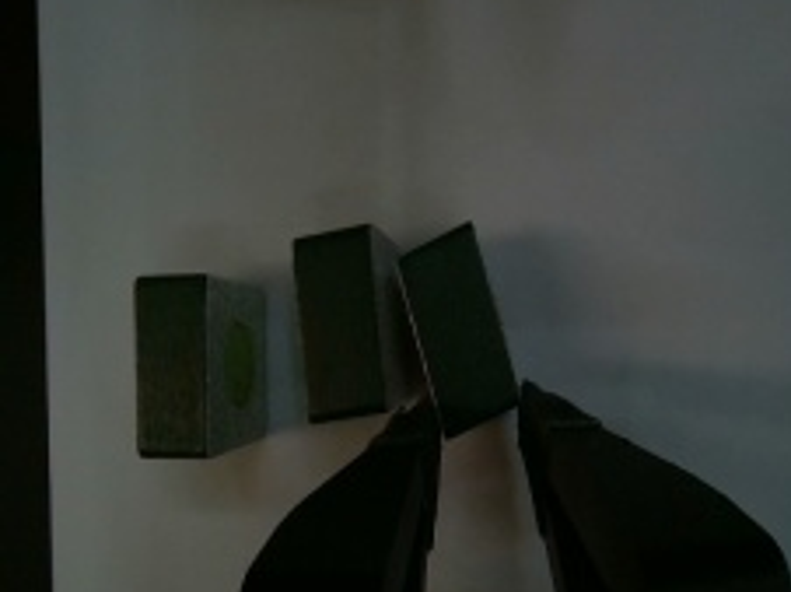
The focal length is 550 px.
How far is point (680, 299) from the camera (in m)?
0.160
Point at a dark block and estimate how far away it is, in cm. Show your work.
Pixel: (456, 320)
Opposite edges: (417, 342), (498, 319)
Size in the image = sqrt((498 - 417)^2 + (342 - 319)^2) = 84 px
True size ≈ 2.0 cm
Depth = focal length * true size / size in the image = 550 * 2.0 / 84 = 13.1 cm
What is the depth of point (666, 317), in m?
0.160
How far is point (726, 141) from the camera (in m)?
0.158
